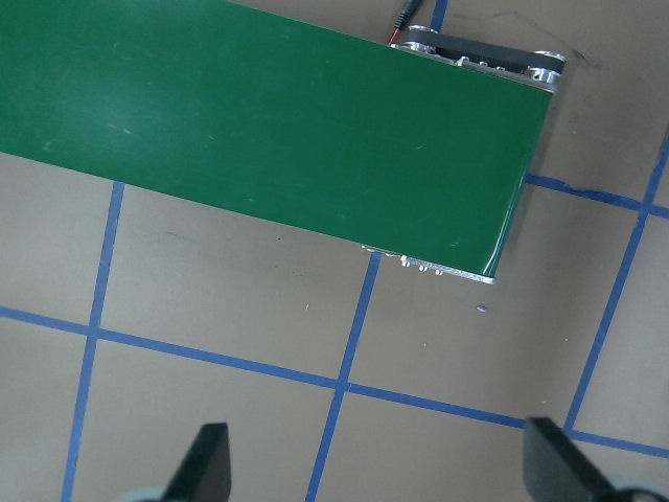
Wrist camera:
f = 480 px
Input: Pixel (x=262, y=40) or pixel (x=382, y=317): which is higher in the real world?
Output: Pixel (x=262, y=40).
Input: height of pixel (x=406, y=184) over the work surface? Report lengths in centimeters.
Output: ~7.0 centimeters.
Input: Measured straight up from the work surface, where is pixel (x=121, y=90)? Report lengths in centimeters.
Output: ~6.9 centimeters.
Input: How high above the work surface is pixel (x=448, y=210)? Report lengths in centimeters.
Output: ~7.0 centimeters.
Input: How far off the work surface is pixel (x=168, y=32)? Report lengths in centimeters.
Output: ~6.8 centimeters.
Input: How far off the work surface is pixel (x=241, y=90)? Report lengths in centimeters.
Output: ~6.9 centimeters.
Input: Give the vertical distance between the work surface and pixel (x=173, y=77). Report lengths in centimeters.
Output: ~6.9 centimeters.
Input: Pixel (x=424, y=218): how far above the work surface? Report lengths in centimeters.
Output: ~7.1 centimeters.
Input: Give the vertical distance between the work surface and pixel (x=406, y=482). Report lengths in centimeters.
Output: ~0.0 centimeters.
